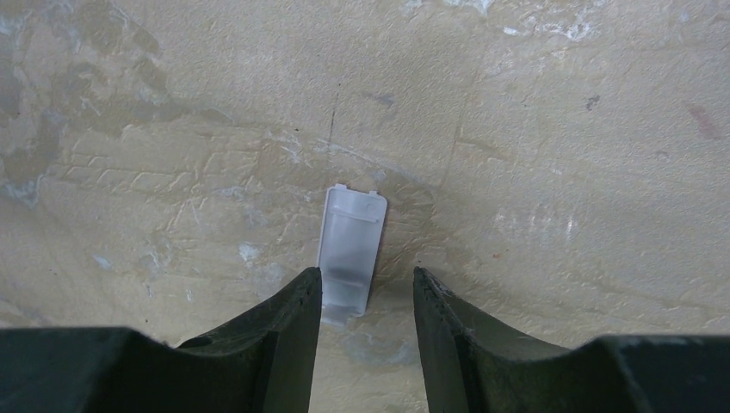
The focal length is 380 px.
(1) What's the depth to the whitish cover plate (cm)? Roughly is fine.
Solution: 16cm
